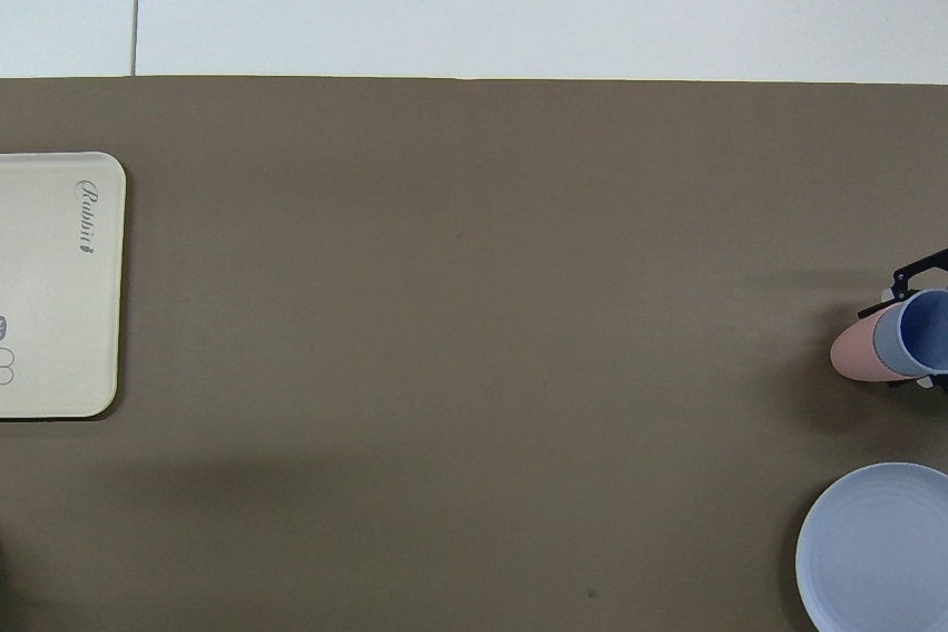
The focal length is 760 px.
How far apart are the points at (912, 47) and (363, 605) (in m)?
0.918
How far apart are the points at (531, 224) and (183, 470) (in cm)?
48.4
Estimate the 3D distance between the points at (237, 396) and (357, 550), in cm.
21.9
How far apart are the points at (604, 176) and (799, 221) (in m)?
0.230
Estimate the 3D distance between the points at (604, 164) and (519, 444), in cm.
34.1
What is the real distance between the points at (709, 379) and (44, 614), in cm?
77.5
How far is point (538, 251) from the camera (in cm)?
87.9
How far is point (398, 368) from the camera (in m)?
0.862
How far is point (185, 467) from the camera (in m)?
0.851
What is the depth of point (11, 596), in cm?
83.1
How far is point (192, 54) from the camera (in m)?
0.906
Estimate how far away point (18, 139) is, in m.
0.889
